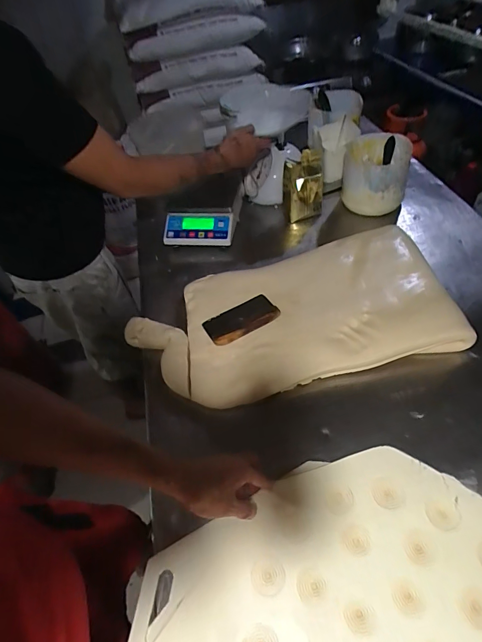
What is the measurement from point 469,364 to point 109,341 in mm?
907

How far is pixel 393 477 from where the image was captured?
0.543 m

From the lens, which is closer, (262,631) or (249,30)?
(262,631)

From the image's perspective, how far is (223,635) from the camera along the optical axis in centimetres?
46.0

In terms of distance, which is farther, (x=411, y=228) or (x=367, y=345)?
(x=411, y=228)

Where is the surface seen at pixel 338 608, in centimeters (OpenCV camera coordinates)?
(12.0, 35.3, 46.2)

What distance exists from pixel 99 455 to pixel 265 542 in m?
0.267

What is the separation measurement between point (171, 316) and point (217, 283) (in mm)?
146

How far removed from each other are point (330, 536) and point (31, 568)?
365mm

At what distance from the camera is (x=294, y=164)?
0.934 m

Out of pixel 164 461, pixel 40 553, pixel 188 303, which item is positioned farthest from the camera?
pixel 188 303

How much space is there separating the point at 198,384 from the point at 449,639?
1.605ft

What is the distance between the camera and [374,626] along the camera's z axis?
446 millimetres

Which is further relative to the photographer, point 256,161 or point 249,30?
point 249,30

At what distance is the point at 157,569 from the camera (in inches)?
19.90

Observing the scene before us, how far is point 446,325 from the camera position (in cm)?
68.5

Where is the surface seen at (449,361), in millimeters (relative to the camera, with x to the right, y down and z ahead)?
(385, 74, 694)

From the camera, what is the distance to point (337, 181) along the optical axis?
3.667 feet

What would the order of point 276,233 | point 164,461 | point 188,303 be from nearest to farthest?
point 164,461, point 188,303, point 276,233

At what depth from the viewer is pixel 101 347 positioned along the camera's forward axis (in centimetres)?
114.1

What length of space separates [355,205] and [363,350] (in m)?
0.474

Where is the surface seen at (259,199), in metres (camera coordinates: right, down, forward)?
(0.054, -0.348, 1.079)

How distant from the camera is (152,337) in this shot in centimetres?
77.2
